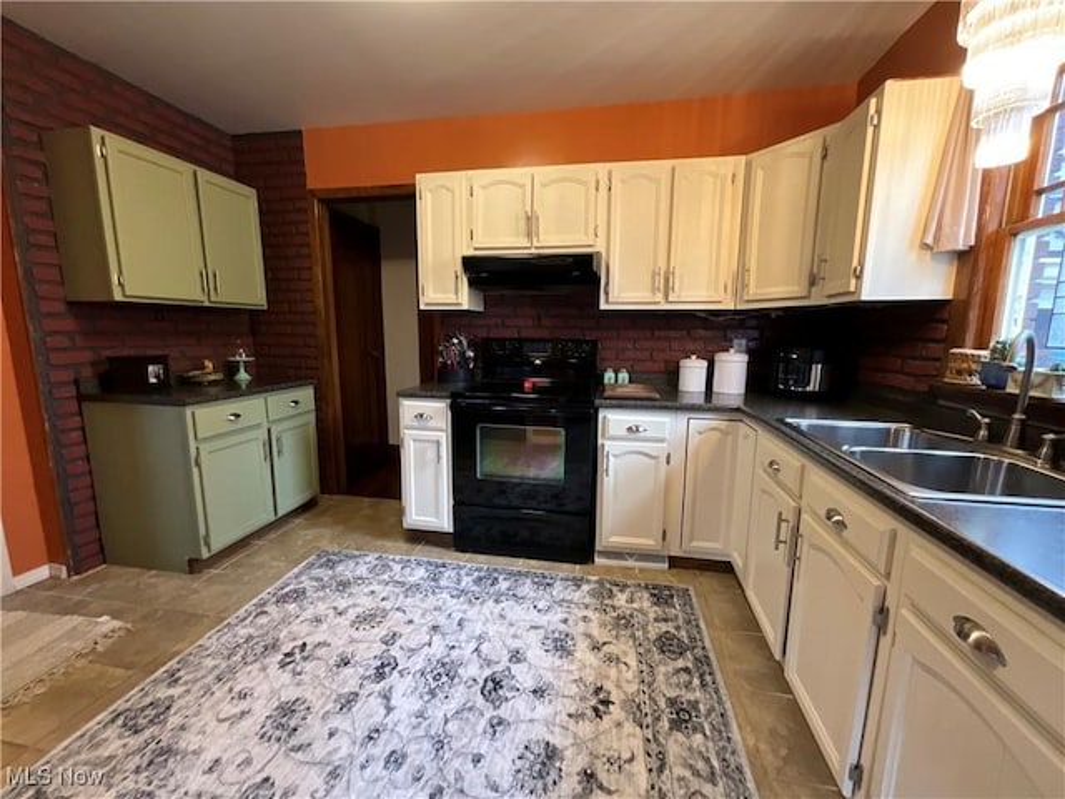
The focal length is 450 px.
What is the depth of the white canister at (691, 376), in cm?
251.2
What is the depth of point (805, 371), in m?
2.279
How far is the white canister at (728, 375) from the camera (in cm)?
241.9
